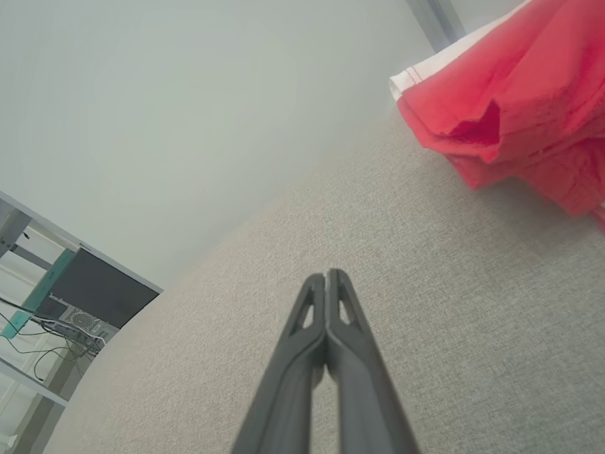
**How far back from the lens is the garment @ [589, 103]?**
12 cm.

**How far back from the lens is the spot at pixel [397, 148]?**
34 cm.

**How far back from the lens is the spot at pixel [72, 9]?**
66 cm.

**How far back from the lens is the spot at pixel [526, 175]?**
15 cm.

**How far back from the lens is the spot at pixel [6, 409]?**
160 cm.

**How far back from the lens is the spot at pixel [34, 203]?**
88 cm.

